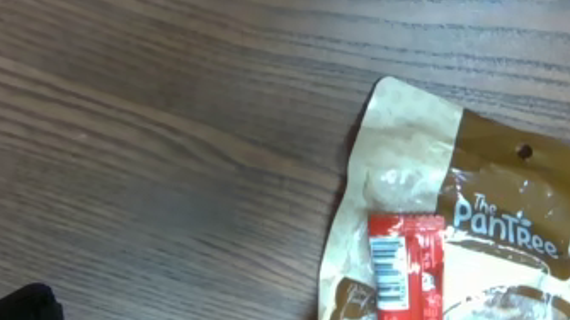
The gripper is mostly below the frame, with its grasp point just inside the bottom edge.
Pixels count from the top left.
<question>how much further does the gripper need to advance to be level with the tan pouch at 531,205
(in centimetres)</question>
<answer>Estimated 14.2 centimetres.</answer>
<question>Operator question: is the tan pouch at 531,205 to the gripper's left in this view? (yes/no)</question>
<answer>No</answer>
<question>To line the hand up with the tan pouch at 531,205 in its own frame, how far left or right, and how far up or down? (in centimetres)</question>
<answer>The gripper should go 8.7 centimetres right and 7.5 centimetres down.</answer>
